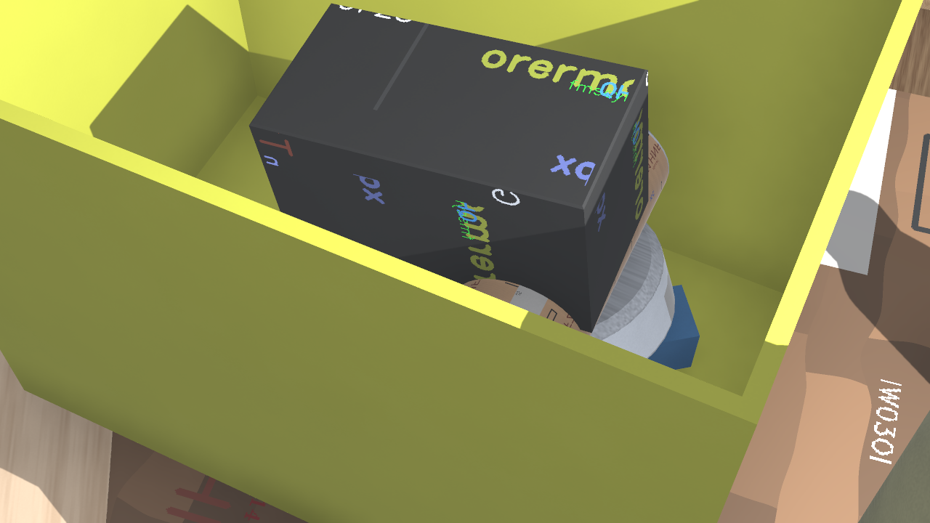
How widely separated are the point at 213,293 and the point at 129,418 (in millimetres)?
158

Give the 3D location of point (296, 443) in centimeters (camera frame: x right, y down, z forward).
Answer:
(-6.2, 6.7, 47.2)

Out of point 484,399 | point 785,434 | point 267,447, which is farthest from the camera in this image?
point 785,434

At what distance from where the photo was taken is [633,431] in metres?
0.350

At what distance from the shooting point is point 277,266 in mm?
369

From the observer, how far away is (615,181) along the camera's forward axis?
0.447 meters

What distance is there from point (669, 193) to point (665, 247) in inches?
1.59

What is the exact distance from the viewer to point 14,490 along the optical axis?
0.546 m

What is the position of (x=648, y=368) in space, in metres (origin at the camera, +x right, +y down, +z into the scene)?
(0.047, 0.027, 0.328)

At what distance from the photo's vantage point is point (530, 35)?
54.0 centimetres

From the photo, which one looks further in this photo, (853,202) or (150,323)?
(853,202)

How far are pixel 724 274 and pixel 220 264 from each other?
295 mm

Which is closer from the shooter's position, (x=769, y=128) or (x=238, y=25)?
(x=769, y=128)

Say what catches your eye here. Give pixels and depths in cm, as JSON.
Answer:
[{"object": "box", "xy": [463, 153], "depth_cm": 43.5}]

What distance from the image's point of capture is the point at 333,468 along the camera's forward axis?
475 mm

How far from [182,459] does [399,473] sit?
0.455ft

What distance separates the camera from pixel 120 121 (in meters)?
0.555

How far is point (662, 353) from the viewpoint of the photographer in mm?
561
